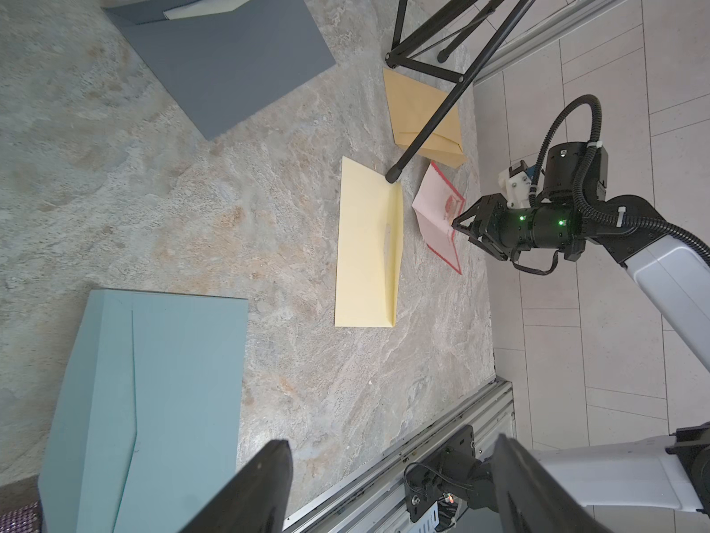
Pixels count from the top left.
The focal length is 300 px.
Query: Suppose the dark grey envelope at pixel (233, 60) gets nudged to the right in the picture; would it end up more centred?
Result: yes
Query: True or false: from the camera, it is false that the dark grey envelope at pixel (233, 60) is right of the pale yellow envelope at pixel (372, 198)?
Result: true
